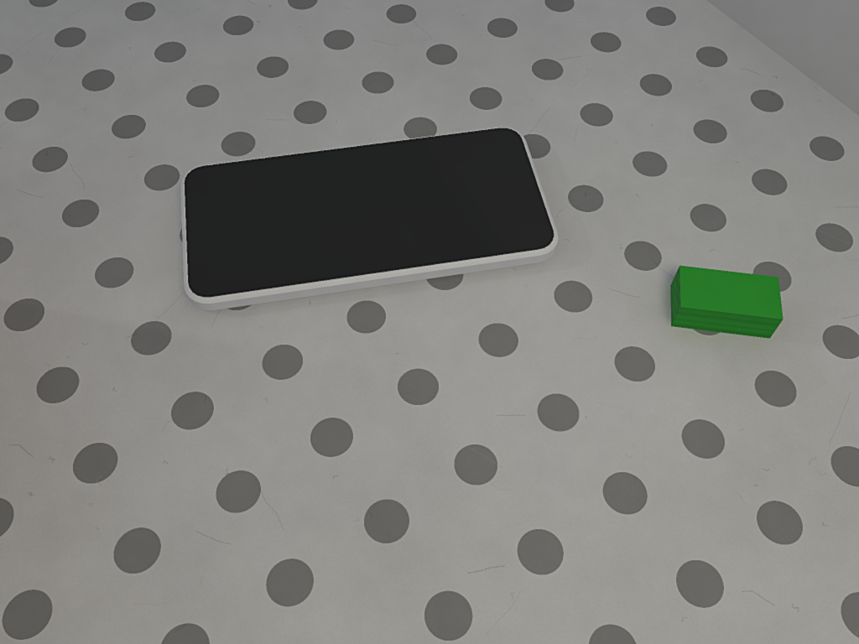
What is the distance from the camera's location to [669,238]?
356mm

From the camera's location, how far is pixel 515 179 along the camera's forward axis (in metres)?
0.362

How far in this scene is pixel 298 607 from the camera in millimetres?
271

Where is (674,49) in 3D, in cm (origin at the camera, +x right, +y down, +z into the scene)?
(12.6, -14.1, 42.3)

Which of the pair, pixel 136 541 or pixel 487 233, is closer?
pixel 136 541

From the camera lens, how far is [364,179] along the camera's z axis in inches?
14.24

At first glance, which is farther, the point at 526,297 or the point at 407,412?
the point at 526,297

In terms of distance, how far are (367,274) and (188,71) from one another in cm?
16.1

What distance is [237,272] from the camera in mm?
334

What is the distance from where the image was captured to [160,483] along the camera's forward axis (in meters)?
0.294

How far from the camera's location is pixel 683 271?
329 millimetres

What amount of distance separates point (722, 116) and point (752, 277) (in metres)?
0.108

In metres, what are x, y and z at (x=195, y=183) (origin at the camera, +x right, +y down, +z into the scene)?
(-0.102, -0.061, 0.359)

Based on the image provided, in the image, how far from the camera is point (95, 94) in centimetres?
40.0

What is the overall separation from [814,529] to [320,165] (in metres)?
0.245

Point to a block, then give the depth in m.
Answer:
(726, 302), 0.321 m

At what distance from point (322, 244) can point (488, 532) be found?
0.448ft

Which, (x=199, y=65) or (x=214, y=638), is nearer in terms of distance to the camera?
(x=214, y=638)
